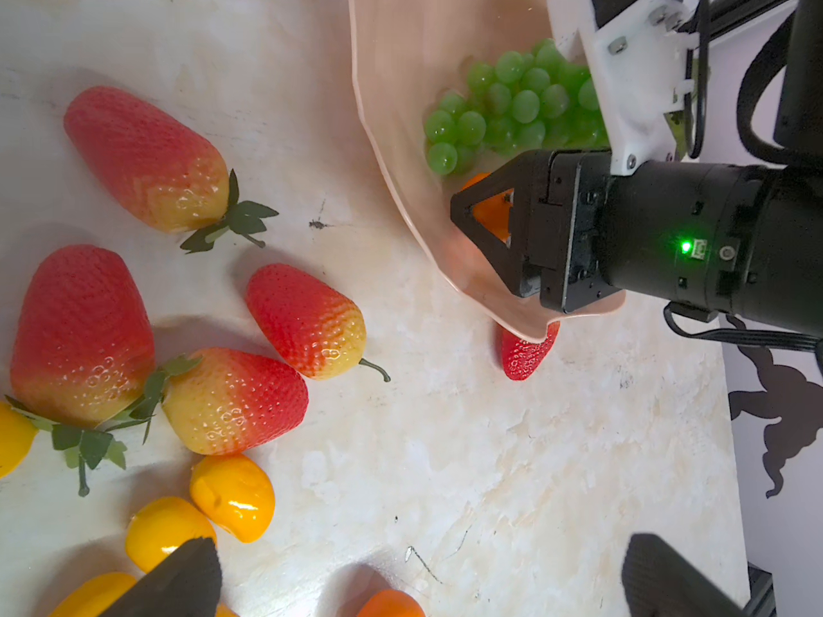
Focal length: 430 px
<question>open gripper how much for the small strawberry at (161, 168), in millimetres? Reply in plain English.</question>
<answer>Side to side, the width of the small strawberry at (161, 168) is about 37 millimetres.</answer>
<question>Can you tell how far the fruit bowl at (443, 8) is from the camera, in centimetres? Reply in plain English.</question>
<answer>The fruit bowl at (443, 8) has a depth from the camera of 27.1 centimetres.</answer>
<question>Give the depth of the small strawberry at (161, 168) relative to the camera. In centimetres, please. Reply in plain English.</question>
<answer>The estimated depth of the small strawberry at (161, 168) from the camera is 15.9 centimetres.</answer>
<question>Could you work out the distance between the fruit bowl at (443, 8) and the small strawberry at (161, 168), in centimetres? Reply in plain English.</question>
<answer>The real-world distance between the fruit bowl at (443, 8) and the small strawberry at (161, 168) is approximately 20.6 centimetres.</answer>
